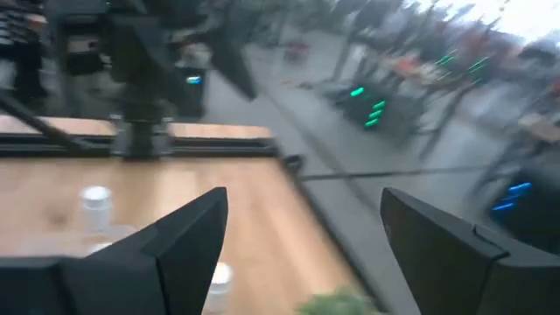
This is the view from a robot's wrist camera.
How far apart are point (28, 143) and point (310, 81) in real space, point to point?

4.30 m

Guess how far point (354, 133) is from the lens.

3.50 m

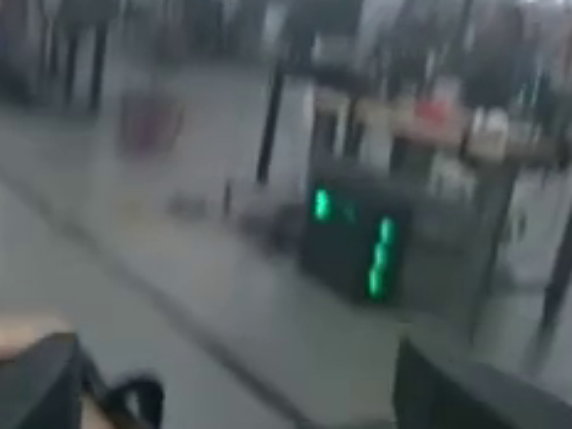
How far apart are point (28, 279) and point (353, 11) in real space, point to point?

2.35 m

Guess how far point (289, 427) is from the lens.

2.60 m

